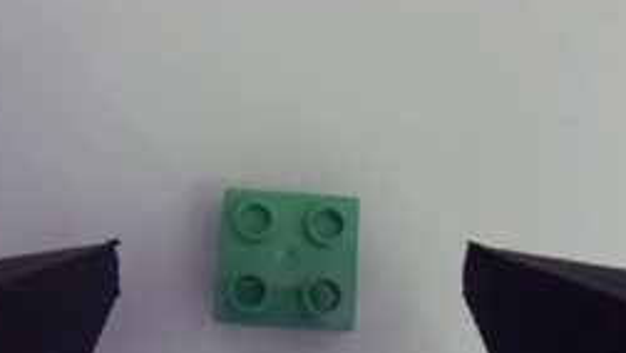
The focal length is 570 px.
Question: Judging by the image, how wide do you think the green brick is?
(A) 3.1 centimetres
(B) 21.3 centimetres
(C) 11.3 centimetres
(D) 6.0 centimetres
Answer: (A) 3.1 centimetres

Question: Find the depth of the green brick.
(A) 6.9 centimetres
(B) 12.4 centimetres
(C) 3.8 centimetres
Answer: (B) 12.4 centimetres

